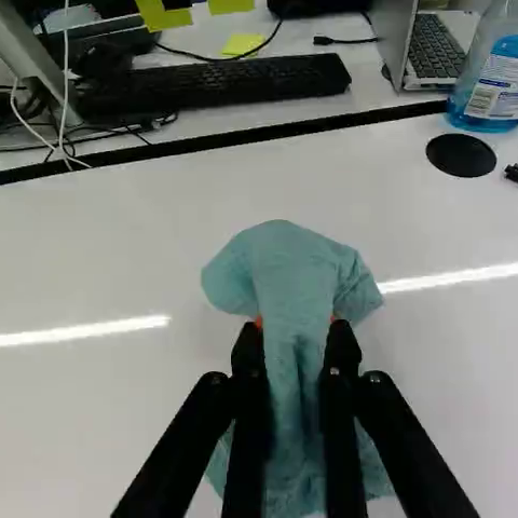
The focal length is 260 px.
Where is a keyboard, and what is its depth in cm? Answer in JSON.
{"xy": [212, 86], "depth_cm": 39.9}
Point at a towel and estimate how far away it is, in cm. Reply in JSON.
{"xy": [300, 271], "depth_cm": 14.7}
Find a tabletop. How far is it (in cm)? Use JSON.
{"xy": [79, 260], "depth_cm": 29.3}
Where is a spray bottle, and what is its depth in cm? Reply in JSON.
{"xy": [510, 71], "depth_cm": 29.6}
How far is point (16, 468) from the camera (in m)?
0.195
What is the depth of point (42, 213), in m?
0.333
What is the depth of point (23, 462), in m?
0.197
